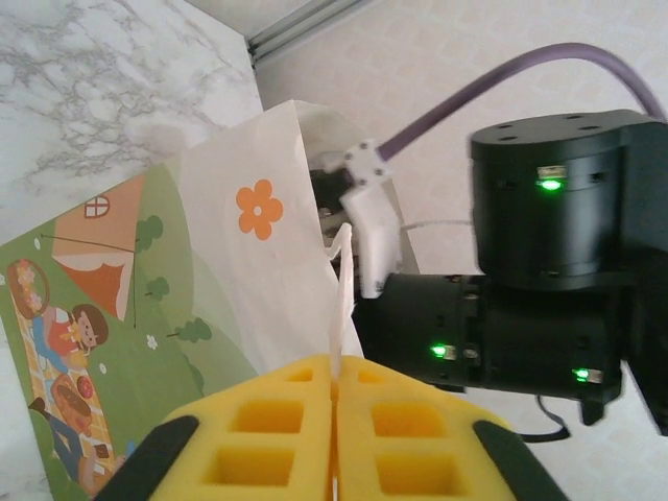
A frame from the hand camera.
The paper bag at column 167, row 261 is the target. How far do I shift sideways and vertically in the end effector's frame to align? left by 3.6 in, down by 1.5 in
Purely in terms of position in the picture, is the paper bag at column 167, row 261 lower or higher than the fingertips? higher
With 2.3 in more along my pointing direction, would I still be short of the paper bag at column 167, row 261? yes
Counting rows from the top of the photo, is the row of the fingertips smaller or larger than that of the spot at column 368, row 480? smaller
